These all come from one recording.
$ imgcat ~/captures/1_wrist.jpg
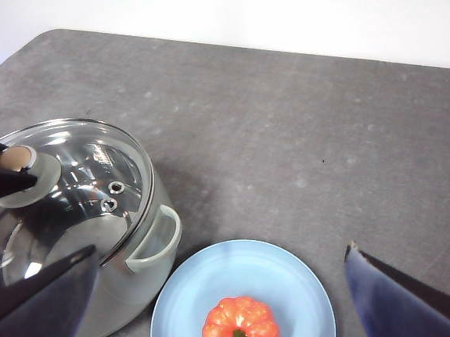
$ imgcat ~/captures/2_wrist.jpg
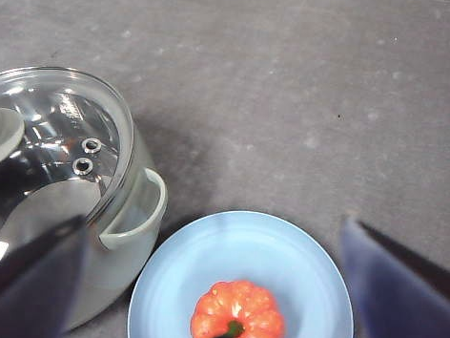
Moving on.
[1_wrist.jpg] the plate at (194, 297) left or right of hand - Left
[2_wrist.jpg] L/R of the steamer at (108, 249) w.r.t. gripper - Left
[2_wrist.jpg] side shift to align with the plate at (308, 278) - 90 mm to the right
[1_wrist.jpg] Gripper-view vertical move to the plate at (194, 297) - Down
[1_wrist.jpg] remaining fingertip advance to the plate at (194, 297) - 235 mm
